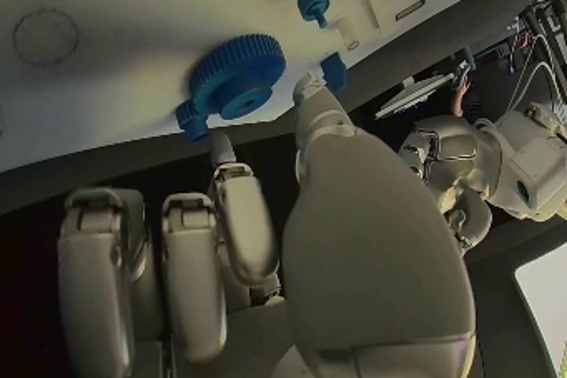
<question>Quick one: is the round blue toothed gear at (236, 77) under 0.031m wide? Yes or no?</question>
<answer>No</answer>
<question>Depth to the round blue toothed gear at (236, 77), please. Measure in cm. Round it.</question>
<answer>12cm</answer>
